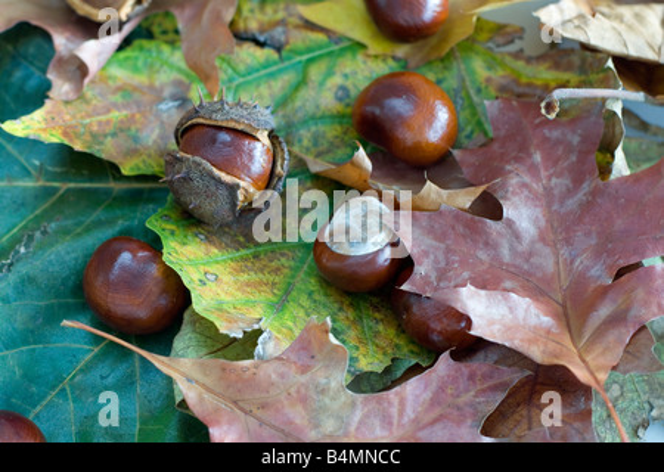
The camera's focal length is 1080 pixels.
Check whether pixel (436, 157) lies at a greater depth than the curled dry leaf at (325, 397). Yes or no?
yes
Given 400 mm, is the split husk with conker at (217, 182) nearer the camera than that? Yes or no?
yes
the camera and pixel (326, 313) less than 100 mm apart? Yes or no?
no
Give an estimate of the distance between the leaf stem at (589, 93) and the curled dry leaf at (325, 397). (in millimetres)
130 mm
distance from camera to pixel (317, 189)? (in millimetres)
370 mm
